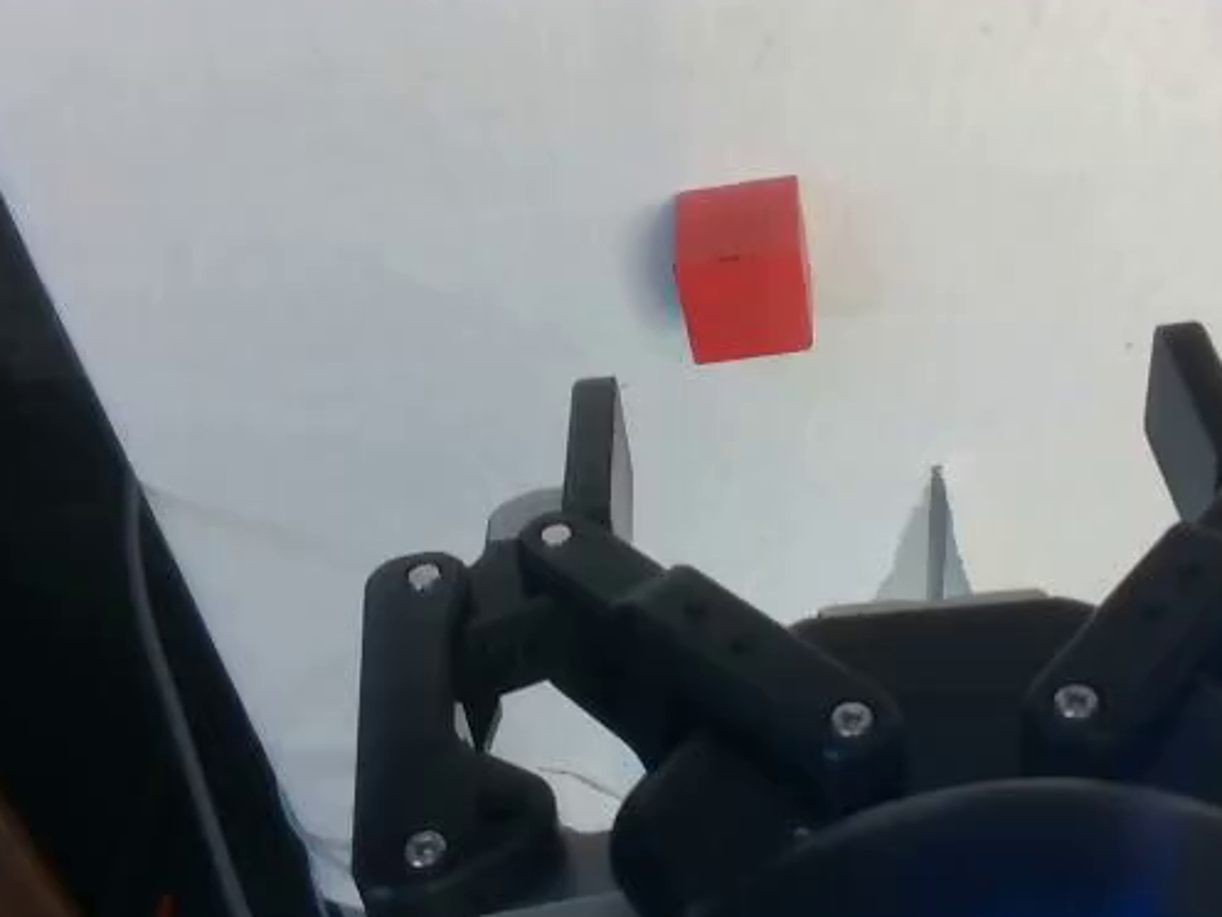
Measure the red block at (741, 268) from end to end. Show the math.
Real size ≈ 6.6 cm
Edges: (731, 186), (753, 355)
Apparent size = √((753 − 731)² + (355 − 186)²) = 170 px
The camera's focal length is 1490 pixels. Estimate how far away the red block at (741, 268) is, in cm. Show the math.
Depth = focal length × real size ÷ apparent size = 1490 × 6.6 ÷ 170 = 57.8 cm
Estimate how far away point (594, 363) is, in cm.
66.3
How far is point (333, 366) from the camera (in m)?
0.667
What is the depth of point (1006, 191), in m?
0.598
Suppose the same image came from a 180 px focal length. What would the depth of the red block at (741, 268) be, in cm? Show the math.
Depth = focal length × real size ÷ apparent size = 180 × 6.6 ÷ 170 = 7.0 cm
